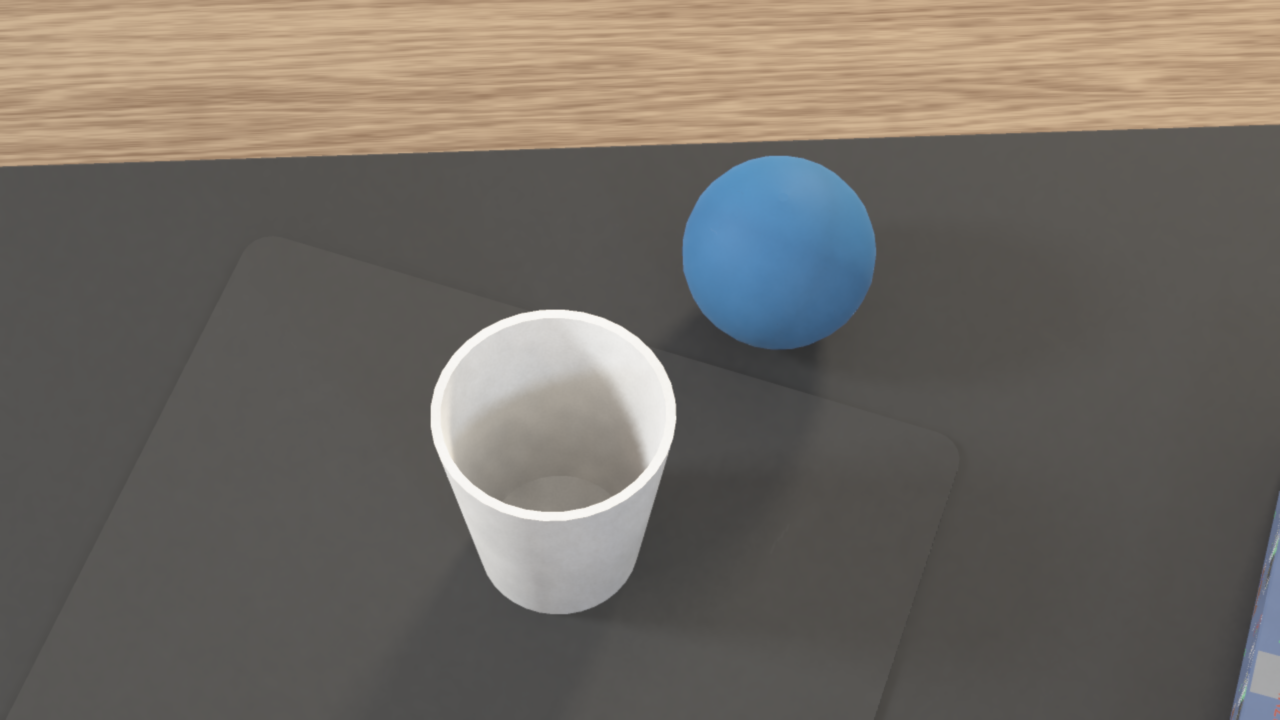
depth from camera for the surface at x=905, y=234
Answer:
1034 millimeters
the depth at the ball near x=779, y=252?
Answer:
956 millimeters
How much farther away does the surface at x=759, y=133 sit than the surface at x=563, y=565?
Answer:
1167 millimeters
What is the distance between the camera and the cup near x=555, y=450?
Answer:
964 millimeters
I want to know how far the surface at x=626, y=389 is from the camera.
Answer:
924 millimeters
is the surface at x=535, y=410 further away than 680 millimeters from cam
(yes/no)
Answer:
Yes
